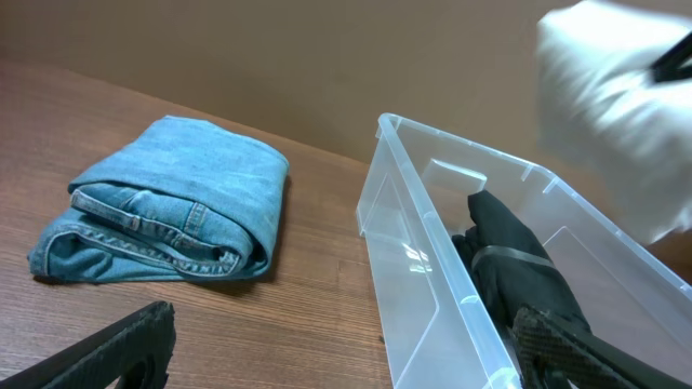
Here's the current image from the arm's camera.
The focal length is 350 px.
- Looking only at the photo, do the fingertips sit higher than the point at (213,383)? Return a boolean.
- true
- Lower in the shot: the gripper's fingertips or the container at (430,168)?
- the gripper's fingertips
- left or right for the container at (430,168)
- right
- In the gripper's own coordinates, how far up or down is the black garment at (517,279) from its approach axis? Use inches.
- down by 4.8 in
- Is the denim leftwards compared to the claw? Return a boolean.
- true
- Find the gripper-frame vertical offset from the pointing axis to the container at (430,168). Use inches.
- down by 4.1 in
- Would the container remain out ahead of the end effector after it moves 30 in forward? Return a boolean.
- false
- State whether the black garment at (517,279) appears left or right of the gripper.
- right
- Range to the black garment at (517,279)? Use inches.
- 11.7 in
